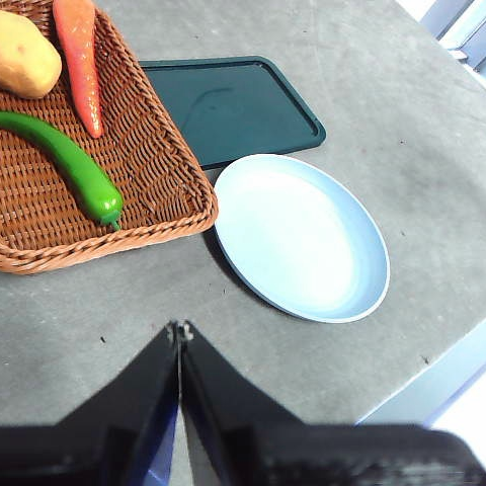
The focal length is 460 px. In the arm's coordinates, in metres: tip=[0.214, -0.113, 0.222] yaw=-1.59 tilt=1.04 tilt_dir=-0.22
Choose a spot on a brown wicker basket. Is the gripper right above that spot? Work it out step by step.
Brown wicker basket: at (24, 225)
Going straight down, the gripper lands at: (77, 478)
Gap right in the picture ≈ -0.066 m
Gap up in the picture ≈ 0.173 m
Picture right, in the arm's axes = (cos(yaw), sin(yaw)) = (cos(-1.59), sin(-1.59)) = (-0.019, -1.000)
Picture up, in the arm's axes = (-sin(yaw), cos(yaw)) = (1.000, -0.019)
Move = gap right · picture right + gap up · picture up = -0.066 · (-0.019, -1.000) + 0.173 · (1.000, -0.019) = (0.174, 0.063) m
Target = tip + move = (0.214, -0.113) + (0.174, 0.063) = (0.388, -0.050) m
Length of the move = √(0.174² + 0.063²) = 0.185 m
Lined up (within 0.02 m)? 0.185 ≥ 0.02, so no
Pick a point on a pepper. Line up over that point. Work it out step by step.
Pepper: at (98, 197)
Going straight down, the gripper lands at: (77, 478)
Gap right in the picture ≈ -0.015 m (measured parallel to the ground, though from here the point appears right of the landing spot)
Gap up in the picture ≈ 0.190 m
Picture right, in the arm's axes = (cos(yaw), sin(yaw)) = (cos(-1.59), sin(-1.59)) = (-0.019, -1.000)
Picture up, in the arm's axes = (-sin(yaw), cos(yaw)) = (1.000, -0.019)
Move = gap right · picture right + gap up · picture up = -0.015 · (-0.019, -1.000) + 0.190 · (1.000, -0.019) = (0.190, 0.011) m
Target = tip + move = (0.214, -0.113) + (0.190, 0.011) = (0.404, -0.102) m
Length of the move = √(0.190² + 0.011²) = 0.190 m
Lined up already (within 0.02 m)? 0.190 ≥ 0.02, so no
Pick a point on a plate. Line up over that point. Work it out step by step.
Plate: at (297, 237)
Going straight down, the gripper lands at: (77, 478)
Gap right in the picture ≈ 0.195 m
Gap up in the picture ≈ 0.232 m
Picture right, in the arm's axes = (cos(yaw), sin(yaw)) = (cos(-1.59), sin(-1.59)) = (-0.019, -1.000)
Picture up, in the arm's axes = (-sin(yaw), cos(yaw)) = (1.000, -0.019)
Move = gap right · picture right + gap up · picture up = 0.195 · (-0.019, -1.000) + 0.232 · (1.000, -0.019) = (0.228, -0.199) m
Target = tip + move = (0.214, -0.113) + (0.228, -0.199) = (0.442, -0.312) m
Length of the move = √(0.228² + (-0.199)²) = 0.303 m
Lined up already (within 0.02 m)? 0.303 ≥ 0.02, so no
